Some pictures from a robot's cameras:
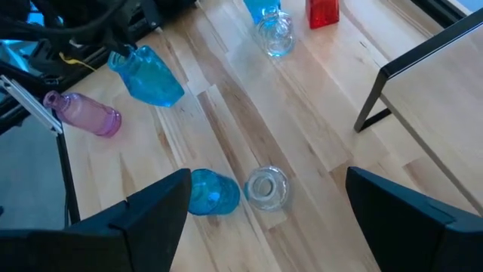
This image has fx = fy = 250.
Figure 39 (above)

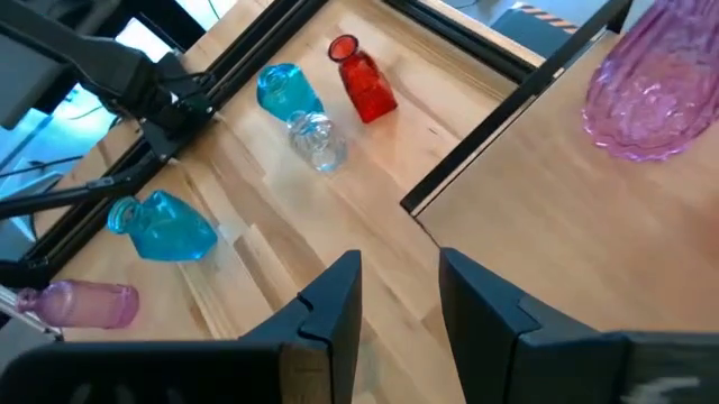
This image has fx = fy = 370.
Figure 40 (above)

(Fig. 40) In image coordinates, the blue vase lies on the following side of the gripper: left.
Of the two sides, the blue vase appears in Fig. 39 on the left.
